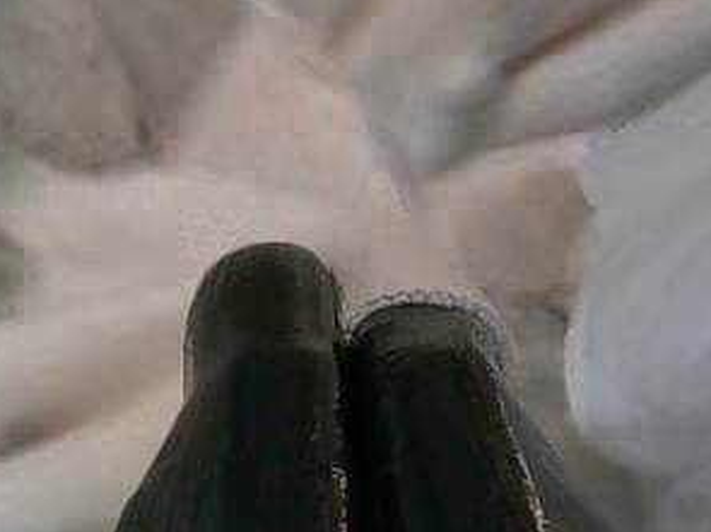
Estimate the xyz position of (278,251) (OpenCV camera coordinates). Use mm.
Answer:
(-8, -1, 97)

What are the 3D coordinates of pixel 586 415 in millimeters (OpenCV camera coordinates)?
(216, 141, 943)

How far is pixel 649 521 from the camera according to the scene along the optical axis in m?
0.94

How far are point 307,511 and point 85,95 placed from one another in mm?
862

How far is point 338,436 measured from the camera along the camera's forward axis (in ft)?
0.22

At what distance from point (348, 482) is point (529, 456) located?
0.01 metres

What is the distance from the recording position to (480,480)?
0.203ft

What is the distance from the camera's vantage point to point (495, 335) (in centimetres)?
8.3

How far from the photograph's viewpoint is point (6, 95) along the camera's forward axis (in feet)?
2.76

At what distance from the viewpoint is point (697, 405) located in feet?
2.77

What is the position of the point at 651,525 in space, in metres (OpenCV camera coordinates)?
(0.274, 0.242, 0.936)

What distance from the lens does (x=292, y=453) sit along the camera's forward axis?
0.212 feet

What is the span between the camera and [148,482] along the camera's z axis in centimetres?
7.0

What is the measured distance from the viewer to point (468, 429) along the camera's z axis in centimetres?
6.6
